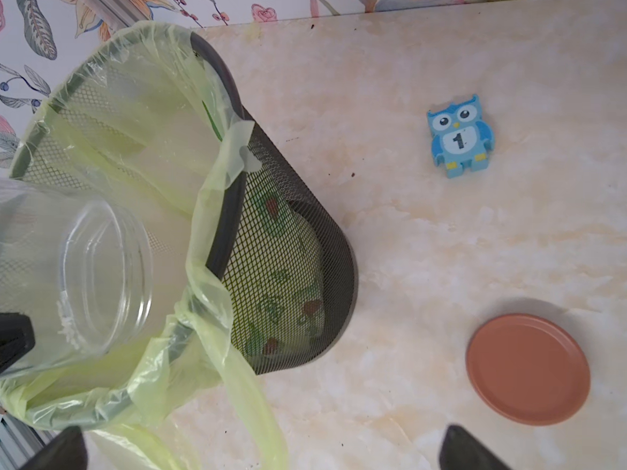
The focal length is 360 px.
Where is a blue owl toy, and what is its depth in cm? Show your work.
Location: (464, 139)
Endpoints: (448, 107), (472, 170)
Size in the image = √((472 - 448)² + (170 - 107)²) = 67 px
Actual size ≈ 6.6 cm
Depth = focal length · actual size / size in the image = 360 · 6.6 / 67 = 35.5 cm
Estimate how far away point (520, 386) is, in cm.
28.8
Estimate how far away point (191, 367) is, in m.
0.170
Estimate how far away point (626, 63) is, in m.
0.315
